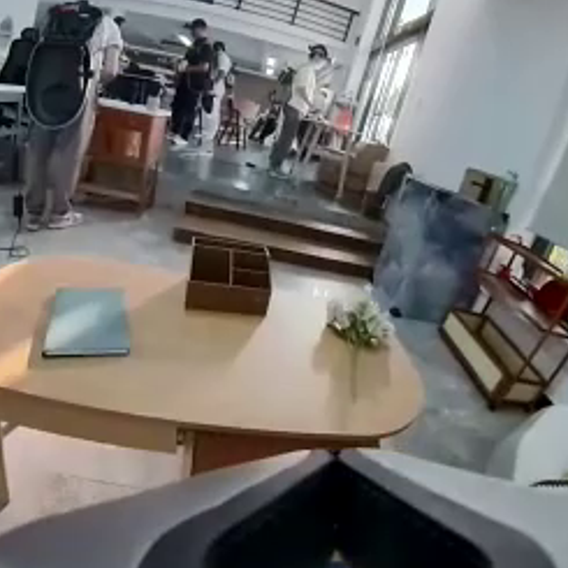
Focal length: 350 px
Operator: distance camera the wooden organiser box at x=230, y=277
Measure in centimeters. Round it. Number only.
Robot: 79
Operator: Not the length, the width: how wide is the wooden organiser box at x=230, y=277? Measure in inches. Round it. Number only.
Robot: 8
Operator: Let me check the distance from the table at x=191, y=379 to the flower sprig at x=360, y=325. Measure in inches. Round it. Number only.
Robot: 16
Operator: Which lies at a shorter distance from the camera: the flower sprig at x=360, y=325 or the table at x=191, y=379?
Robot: table
